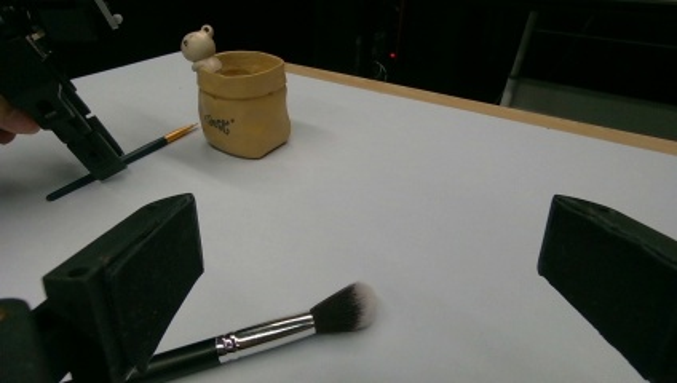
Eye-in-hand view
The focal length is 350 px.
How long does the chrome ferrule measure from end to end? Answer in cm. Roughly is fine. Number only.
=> 5
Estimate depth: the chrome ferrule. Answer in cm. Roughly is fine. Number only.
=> 16
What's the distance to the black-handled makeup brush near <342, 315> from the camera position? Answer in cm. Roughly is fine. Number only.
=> 17
